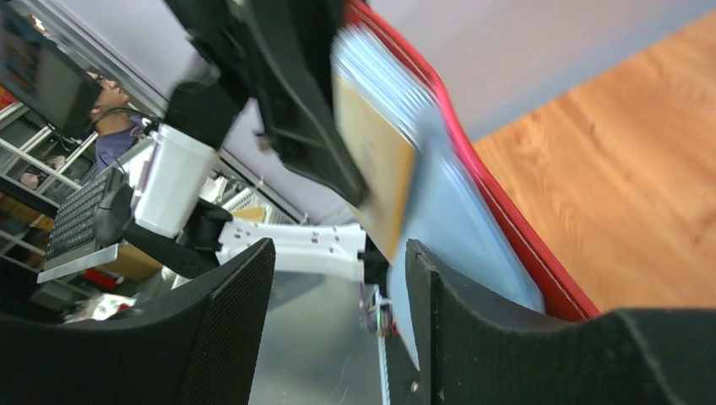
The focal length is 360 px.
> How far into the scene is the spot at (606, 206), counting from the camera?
18 in
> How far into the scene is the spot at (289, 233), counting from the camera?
19 in
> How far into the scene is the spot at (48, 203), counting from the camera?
142 in
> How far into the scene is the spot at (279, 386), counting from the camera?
24 in
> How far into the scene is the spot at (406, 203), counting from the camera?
6 in
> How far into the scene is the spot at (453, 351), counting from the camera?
3 in
